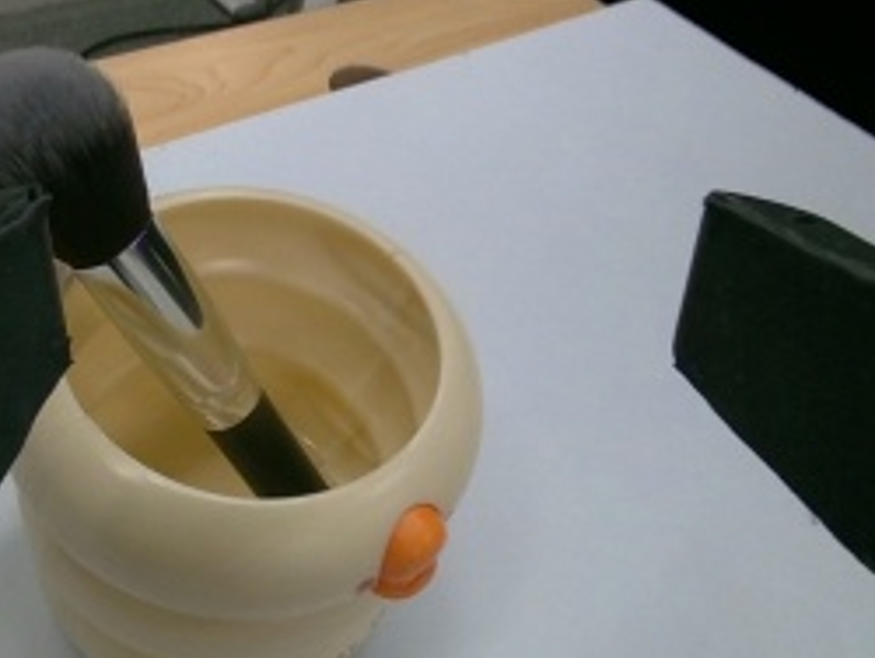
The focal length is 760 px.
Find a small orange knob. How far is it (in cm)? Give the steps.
Location: (404, 551)
Opposite edges: (393, 598), (433, 505)
Size in the image = √((433 − 393)² + (598 − 505)²) = 101 px
Physical size ≈ 2.0 cm
Distance = focal length × physical size ÷ size in the image = 760 × 2.0 ÷ 101 = 15.0 cm
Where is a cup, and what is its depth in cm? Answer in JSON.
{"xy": [253, 579], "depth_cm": 13.3}
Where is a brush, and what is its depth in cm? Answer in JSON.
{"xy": [113, 257], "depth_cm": 14.5}
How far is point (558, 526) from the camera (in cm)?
25.2
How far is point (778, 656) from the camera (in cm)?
23.5
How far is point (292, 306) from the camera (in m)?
0.208
